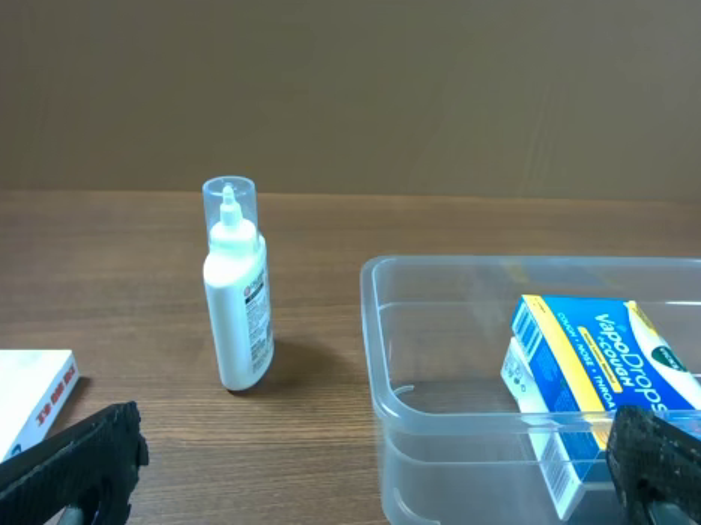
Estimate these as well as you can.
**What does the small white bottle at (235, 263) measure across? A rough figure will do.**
4 centimetres.

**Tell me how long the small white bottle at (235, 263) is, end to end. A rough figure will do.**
14 centimetres.

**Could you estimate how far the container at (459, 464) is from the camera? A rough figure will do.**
21 centimetres.

